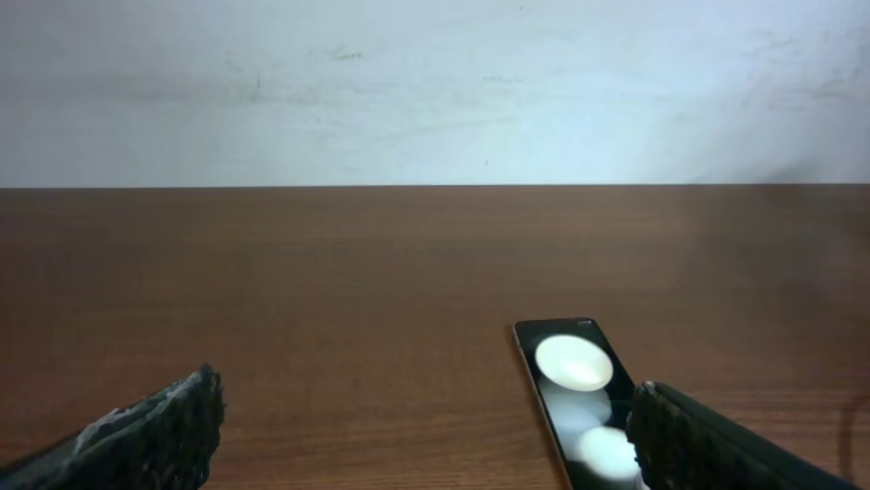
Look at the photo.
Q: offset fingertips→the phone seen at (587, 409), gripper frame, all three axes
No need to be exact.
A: right 0.10 m, down 0.15 m, forward 0.14 m
